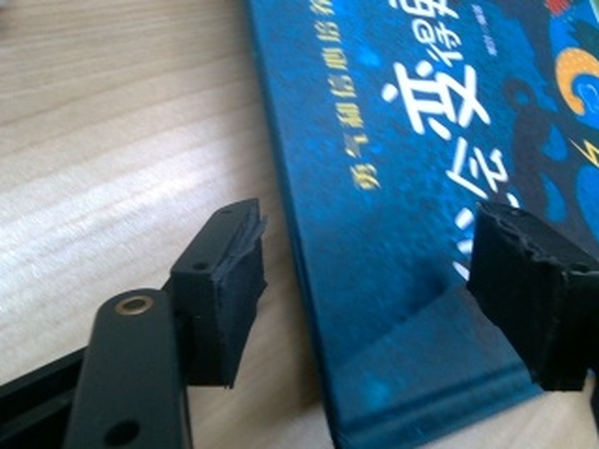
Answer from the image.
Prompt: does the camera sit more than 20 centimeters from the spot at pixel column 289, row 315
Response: No.

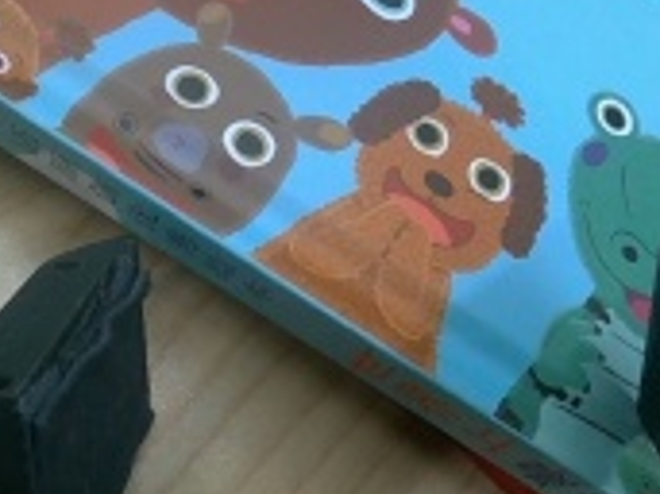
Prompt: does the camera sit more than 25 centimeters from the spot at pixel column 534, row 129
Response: No.

